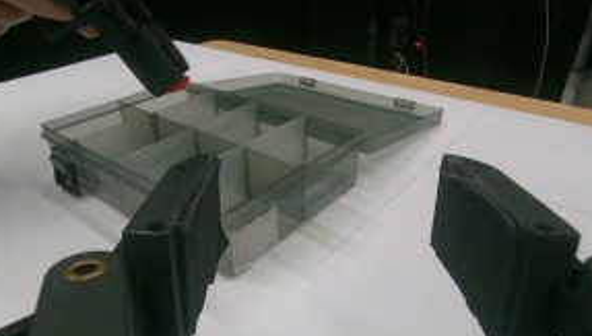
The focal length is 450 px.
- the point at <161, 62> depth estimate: 28.5cm
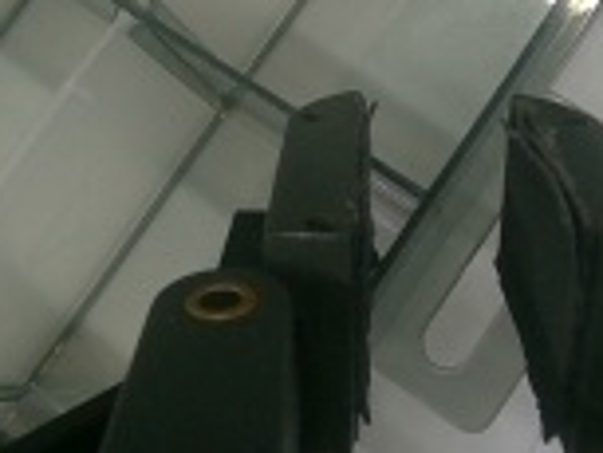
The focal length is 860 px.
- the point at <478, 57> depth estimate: 14.4cm
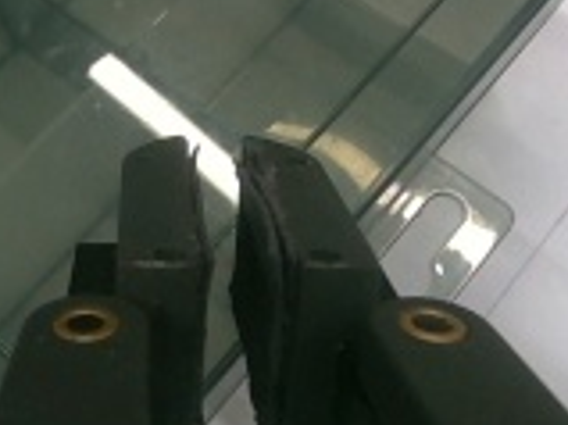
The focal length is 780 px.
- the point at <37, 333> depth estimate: 6.7cm
